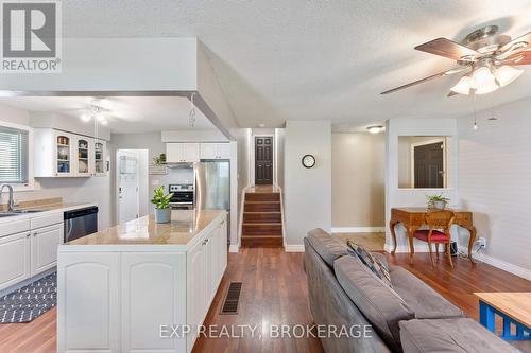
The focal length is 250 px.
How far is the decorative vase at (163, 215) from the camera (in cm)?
254.1
